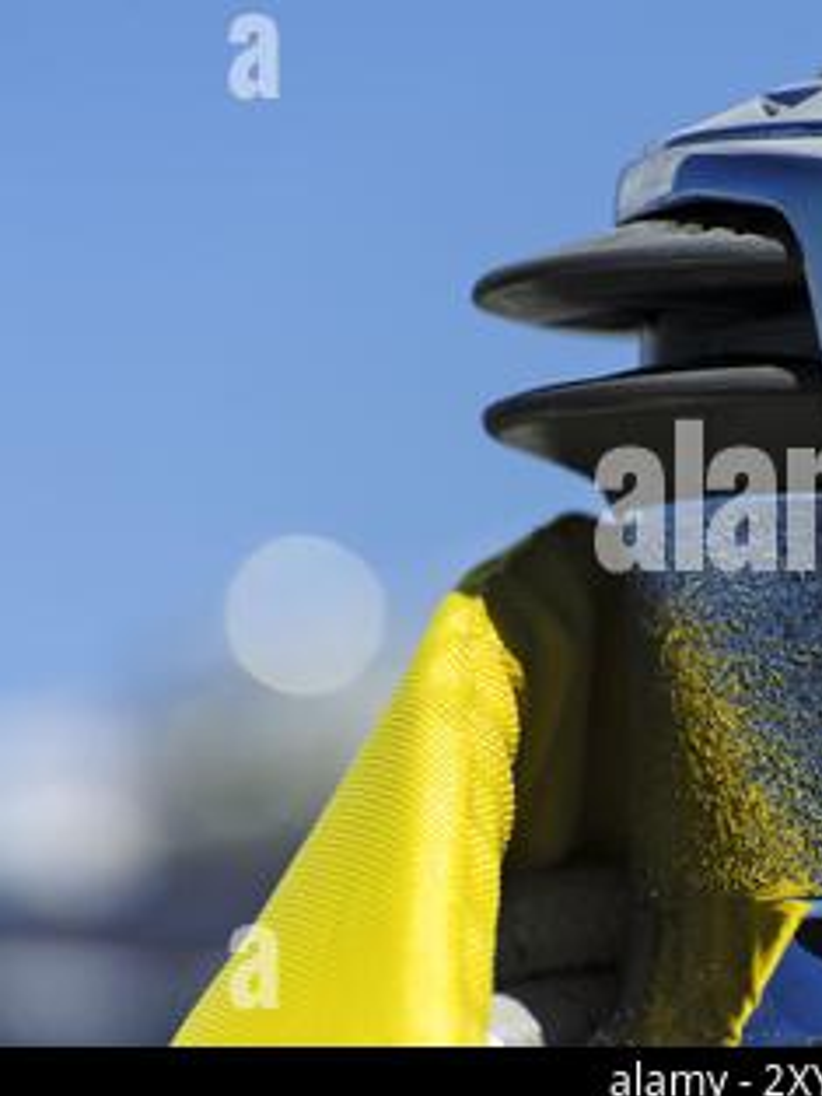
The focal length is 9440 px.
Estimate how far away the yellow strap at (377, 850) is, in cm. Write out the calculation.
Edge pixels: (481, 600), (205, 1045)
Actual size ≈ 8.0 cm
Size in the image = √((481 - 205)² + (1045 - 600)²) = 524 px
Depth = focal length × actual size / size in the image = 9440 × 8.0 / 524 = 144.1 cm
